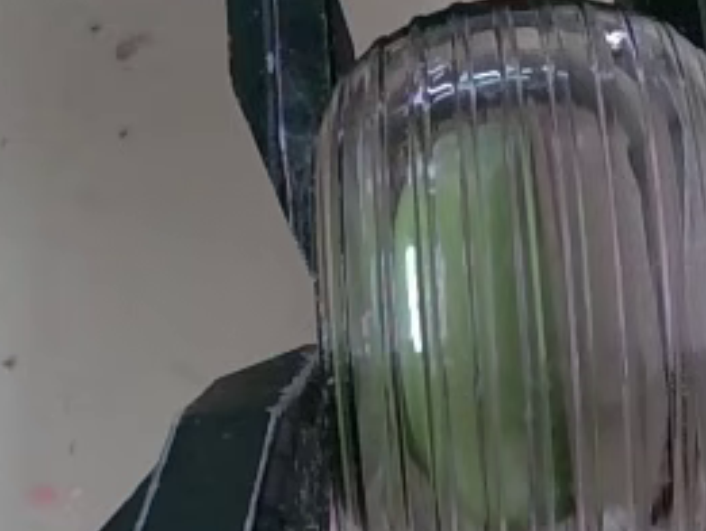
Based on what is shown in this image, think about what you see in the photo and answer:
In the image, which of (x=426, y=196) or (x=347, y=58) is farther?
(x=347, y=58)

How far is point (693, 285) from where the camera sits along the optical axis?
0.091 meters

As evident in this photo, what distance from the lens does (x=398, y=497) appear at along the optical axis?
9.5 cm

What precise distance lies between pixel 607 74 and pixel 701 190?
14 mm

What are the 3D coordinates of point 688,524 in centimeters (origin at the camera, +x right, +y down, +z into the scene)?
(3.0, 2.3, 9.1)

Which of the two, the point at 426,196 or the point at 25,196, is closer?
the point at 426,196

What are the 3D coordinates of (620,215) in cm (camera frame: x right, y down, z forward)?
(2.3, -0.4, 9.1)

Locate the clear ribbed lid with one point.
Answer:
(542,337)

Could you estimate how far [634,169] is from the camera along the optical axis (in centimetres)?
9.3

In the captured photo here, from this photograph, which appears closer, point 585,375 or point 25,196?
point 585,375

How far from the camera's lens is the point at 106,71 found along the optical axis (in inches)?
9.52

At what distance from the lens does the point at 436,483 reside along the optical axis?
92 mm

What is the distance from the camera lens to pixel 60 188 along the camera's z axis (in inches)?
9.19

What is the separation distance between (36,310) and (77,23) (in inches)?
2.68

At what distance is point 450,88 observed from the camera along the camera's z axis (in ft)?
0.323

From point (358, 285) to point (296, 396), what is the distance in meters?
0.015

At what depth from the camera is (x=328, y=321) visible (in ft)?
0.334

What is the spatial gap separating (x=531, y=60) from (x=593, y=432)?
0.035 m
